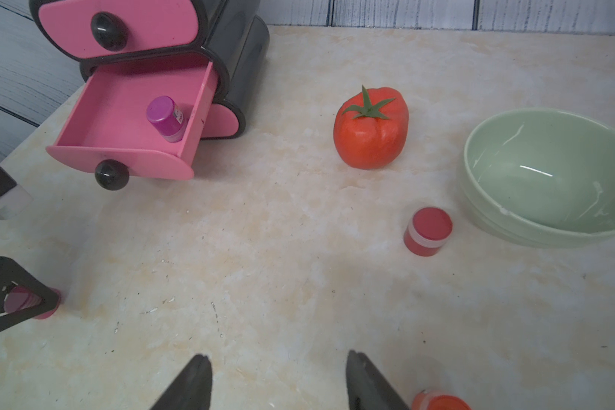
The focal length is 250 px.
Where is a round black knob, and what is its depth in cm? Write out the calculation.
Position in the image: (110, 32)
Endpoints: (98, 42), (120, 20)
Apparent size = √((120 - 98)² + (42 - 20)²) = 31 px
Real size ≈ 3.0 cm
Distance = focal length · real size / apparent size = 250 · 3.0 / 31 = 24.2 cm
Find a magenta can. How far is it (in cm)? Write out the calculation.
Position in the image: (165, 115)
Endpoints: (156, 129), (179, 109)
Apparent size = √((179 - 156)² + (129 - 109)²) = 30 px
Real size ≈ 3.0 cm
Distance = focal length · real size / apparent size = 250 · 3.0 / 30 = 25.0 cm
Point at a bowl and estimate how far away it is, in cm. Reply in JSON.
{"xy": [551, 173], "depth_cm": 22.3}
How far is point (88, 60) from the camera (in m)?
0.290
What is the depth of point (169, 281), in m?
0.276
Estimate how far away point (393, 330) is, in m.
0.213
